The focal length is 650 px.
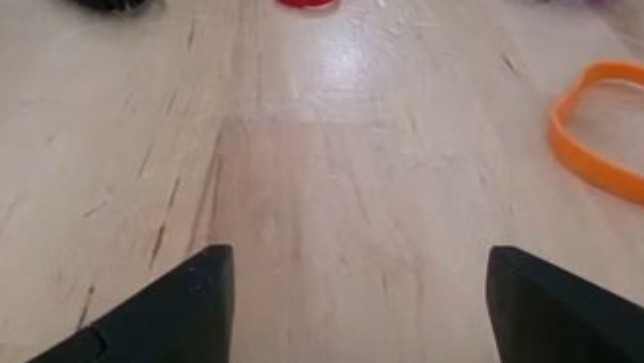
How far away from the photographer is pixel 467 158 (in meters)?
0.164

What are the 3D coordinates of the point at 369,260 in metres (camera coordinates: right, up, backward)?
(0.010, -0.016, -0.133)

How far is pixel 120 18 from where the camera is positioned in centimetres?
21.1

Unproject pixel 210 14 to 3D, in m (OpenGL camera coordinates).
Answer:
(-0.038, 0.057, -0.217)

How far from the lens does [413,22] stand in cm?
22.5

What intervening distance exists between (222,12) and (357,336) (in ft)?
0.458

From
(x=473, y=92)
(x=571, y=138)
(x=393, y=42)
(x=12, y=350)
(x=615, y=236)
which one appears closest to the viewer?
(x=12, y=350)

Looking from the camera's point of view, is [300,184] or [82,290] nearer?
[82,290]

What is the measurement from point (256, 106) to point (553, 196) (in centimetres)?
7.9

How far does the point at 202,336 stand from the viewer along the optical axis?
0.086 metres

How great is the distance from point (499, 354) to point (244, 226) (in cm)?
5.7

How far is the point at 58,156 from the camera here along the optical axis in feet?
0.495

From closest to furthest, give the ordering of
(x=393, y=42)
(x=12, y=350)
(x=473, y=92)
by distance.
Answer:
(x=12, y=350)
(x=473, y=92)
(x=393, y=42)

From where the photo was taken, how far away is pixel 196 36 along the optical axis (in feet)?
0.671

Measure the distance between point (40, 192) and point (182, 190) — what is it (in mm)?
31

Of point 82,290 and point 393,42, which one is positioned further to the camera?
point 393,42

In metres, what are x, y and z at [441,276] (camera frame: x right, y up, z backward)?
(0.024, -0.019, -0.130)

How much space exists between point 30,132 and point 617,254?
13.9 centimetres

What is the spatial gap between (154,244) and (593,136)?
0.390 feet

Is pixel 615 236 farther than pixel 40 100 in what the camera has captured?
No

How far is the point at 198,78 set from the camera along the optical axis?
0.184 meters

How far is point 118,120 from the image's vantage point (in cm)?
16.5

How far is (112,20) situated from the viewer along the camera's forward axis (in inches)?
8.23
